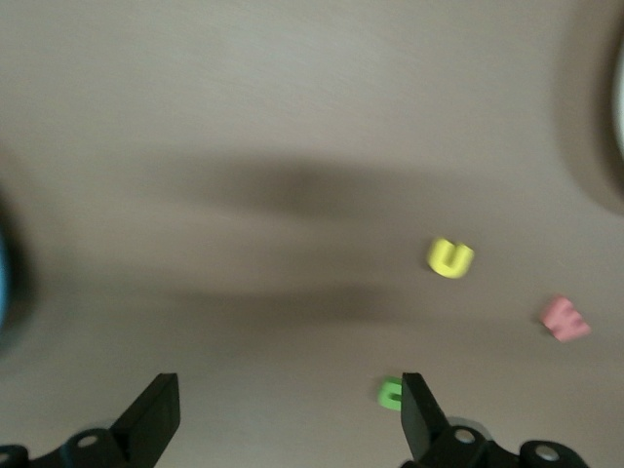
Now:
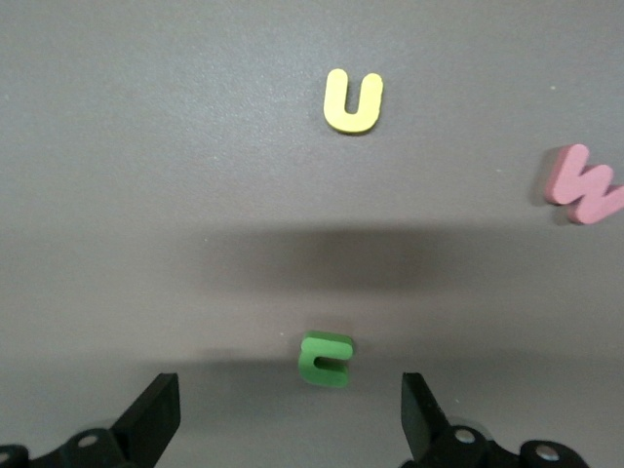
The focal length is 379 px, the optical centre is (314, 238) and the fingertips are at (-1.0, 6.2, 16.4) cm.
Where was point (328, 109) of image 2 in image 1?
[433, 261]
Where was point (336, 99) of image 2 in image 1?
[439, 256]
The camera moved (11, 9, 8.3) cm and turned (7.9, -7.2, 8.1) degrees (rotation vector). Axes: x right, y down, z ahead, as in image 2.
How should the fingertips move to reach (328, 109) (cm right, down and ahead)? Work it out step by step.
In image 1: (433, 261)
Lens distortion: small
With the camera's turn undone = (433, 261) rotated by (-7.9, 7.2, -8.1) degrees = (496, 295)
Disparity in y = 295 - 109 = 186 px
Pixels from centre = 295 - 238 = 57 px
Depth = (focal length * move down - pixels from centre * move ahead) / disparity = (379 * 9 - 57 * 8.3) / 186 = (3411 - 473.1) / 186 = 2937.9 / 186 = 15.8 cm
Right of the camera = (x - centre x) * depth / focal length = (328 - 314) * 15.8 / 379 = 0.6 cm
Down from the camera = (y - centre y) * depth / focal length = (109 - 238) * 15.8 / 379 = -5.4 cm
From the fingertips = (right, down, depth) - fingertips = (0.6, -5.4, 15.8) - (-1.0, 6.2, 16.4) = (1.6, -11.6, -0.6) cm
Between the fingers? no
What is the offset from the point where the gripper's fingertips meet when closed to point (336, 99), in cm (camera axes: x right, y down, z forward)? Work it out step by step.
In image 1: (439, 256)
Lens distortion: small
With the camera's turn undone = (439, 256) rotated by (-7.9, 7.2, -8.1) degrees = (502, 289)
Disparity in y = 289 - 99 = 190 px
Pixels from centre = 289 - 238 = 51 px
Depth = (focal length * move down - pixels from centre * move ahead) / disparity = (379 * 9 - 51 * 8.3) / 190 = (3411 - 423.3) / 190 = 2987.7 / 190 = 15.7 cm
Right of the camera = (x - centre x) * depth / focal length = (336 - 314) * 15.7 / 379 = 0.9 cm
Down from the camera = (y - centre y) * depth / focal length = (99 - 238) * 15.7 / 379 = -5.8 cm
From the fingertips = (right, down, depth) - fingertips = (0.9, -5.8, 15.7) - (-1.0, 6.2, 16.4) = (1.9, -12.0, -0.7) cm
Between the fingers? no
